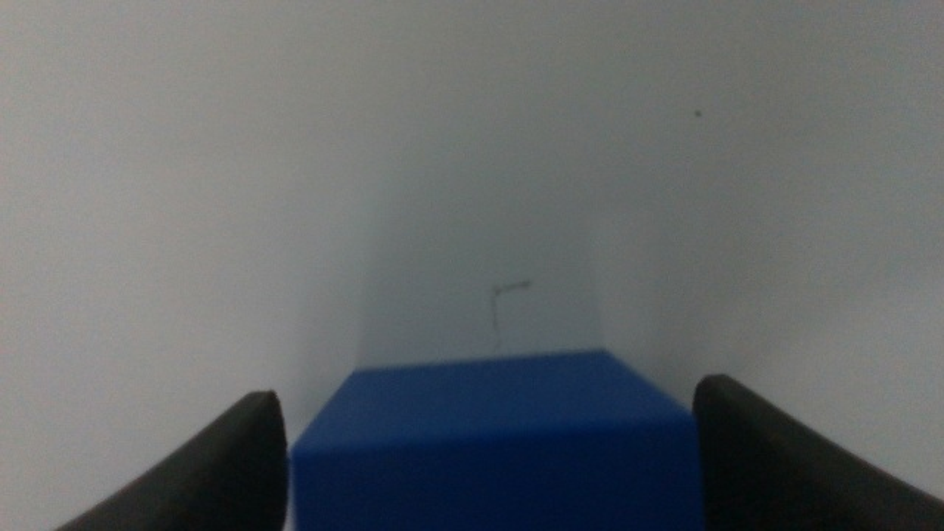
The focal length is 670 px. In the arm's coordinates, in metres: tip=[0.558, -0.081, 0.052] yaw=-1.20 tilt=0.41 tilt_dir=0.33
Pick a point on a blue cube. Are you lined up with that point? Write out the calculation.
Blue cube: pixel (494, 441)
Spot straight below the gripper: (500, 429)
Offset right in the image: about -0.002 m
Offset up in the image: about 0.002 m
Image right, in the arm's axes = (cos(yaw), sin(yaw)) = (cos(-1.20), sin(-1.20)) = (0.362, -0.932)
Image up, in the arm's axes = (-sin(yaw), cos(yaw)) = (0.932, 0.362)
Move = offset right * image right + offset up * image up = -0.002 * (0.362, -0.932) + 0.002 * (0.932, 0.362) = (0.001, 0.003) m
New position = tip + move = (0.558, -0.081) + (0.001, 0.003) = (0.559, -0.078) m
Distance to move = sqrt(0.001^2 + 0.003^2) = 0.003 m
Lined up (within 0.02 m)? 0.003 < 0.02, so yes
